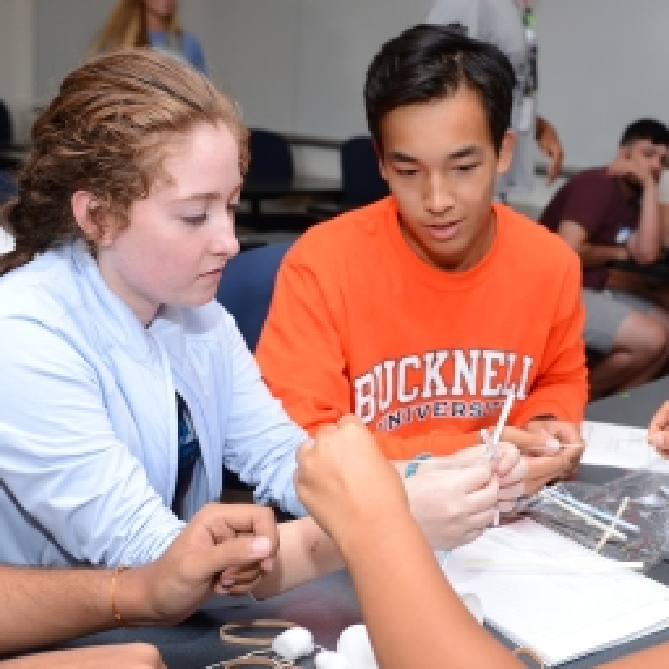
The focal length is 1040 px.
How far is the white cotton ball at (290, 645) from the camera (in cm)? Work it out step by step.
Endpoints: (271, 643), (314, 643)
Real span ≈ 4.3 cm
Span in pixels = 314 - 271 = 43 px
Depth = focal length × real span / span in pixels = 1040 × 4.3 / 43 = 104.0 cm
